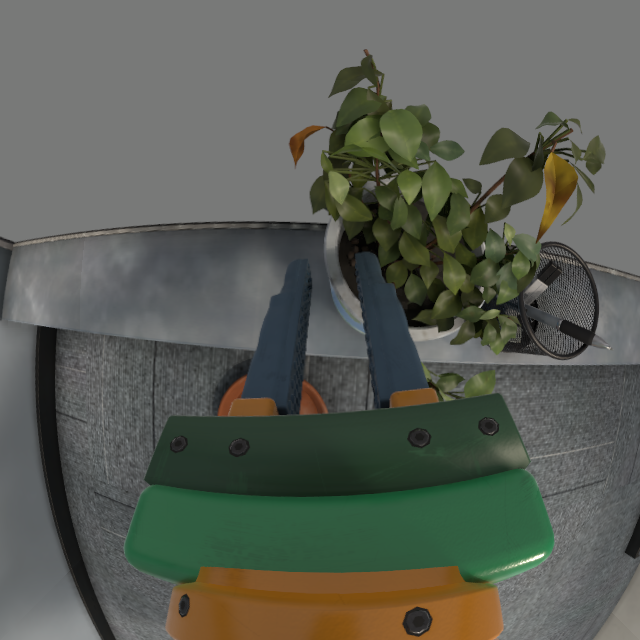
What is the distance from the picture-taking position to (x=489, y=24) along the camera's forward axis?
61 millimetres

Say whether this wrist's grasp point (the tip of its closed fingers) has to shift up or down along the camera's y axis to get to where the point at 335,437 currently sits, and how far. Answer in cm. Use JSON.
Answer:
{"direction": "down", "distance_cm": 5.1}

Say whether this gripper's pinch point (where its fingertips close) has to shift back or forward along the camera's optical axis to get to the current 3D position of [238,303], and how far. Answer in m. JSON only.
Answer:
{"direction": "forward", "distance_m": 0.119}

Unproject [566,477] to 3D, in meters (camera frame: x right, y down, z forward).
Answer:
(0.442, 0.282, 0.370)

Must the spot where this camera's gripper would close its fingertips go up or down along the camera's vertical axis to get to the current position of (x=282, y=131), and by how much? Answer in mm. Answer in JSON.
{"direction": "up", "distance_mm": 79}

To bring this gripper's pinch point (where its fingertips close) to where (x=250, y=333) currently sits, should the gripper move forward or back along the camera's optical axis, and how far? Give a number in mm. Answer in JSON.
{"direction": "forward", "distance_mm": 116}

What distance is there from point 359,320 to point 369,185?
8.5cm

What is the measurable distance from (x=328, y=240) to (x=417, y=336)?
0.08 meters

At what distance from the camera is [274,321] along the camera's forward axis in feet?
0.38

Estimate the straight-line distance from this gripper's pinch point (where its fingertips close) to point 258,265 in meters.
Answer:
0.14

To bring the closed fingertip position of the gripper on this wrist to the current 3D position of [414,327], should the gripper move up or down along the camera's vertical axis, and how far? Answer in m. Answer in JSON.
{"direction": "down", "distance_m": 0.032}

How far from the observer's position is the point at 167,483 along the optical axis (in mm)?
52

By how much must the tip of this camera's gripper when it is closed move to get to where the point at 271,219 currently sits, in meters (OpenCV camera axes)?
(-0.054, -0.070, 0.117)

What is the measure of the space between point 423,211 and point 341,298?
0.295 feet

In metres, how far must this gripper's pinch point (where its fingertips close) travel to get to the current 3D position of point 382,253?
0.03

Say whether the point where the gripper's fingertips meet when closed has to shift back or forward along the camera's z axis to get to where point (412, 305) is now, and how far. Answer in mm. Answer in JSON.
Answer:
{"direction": "forward", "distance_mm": 25}

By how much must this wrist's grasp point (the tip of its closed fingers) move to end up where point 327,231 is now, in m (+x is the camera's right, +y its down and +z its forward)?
(-0.003, -0.025, 0.010)

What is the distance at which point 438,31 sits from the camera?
0.237 feet

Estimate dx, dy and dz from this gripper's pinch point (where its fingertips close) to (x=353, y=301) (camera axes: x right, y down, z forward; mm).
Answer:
(12, 17, 6)

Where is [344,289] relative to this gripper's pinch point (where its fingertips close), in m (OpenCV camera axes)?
(0.007, 0.010, 0.007)
